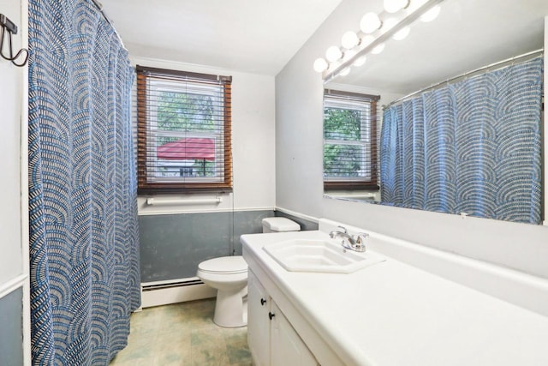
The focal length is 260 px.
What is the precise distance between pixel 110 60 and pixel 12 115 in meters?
0.95

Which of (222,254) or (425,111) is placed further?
(222,254)

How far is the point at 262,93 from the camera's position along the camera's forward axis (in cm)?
255

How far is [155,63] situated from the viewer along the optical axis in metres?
2.23

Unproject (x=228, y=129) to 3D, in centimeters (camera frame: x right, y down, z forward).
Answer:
(-43, -51, 243)

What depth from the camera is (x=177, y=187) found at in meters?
2.27

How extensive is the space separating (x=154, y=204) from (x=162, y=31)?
1348 mm

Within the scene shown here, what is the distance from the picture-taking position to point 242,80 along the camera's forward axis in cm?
248

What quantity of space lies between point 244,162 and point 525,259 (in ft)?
6.76

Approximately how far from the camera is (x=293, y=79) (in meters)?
2.18

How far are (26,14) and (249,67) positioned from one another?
5.65 feet

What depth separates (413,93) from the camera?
1.12 metres

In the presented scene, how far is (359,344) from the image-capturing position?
0.55 meters

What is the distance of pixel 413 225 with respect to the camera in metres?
1.11

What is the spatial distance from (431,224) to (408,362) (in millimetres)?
683

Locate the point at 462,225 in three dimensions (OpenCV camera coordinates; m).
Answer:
(0.68, 0.15, 0.92)

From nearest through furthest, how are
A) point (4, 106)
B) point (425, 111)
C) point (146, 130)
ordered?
point (4, 106)
point (425, 111)
point (146, 130)

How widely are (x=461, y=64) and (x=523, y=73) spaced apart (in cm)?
19

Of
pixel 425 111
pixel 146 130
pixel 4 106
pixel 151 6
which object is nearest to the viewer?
pixel 4 106

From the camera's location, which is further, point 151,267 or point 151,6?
point 151,267

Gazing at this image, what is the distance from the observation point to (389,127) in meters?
1.25

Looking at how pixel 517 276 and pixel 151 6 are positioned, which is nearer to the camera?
pixel 517 276

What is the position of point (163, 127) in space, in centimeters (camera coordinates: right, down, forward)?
(-99, -49, 228)
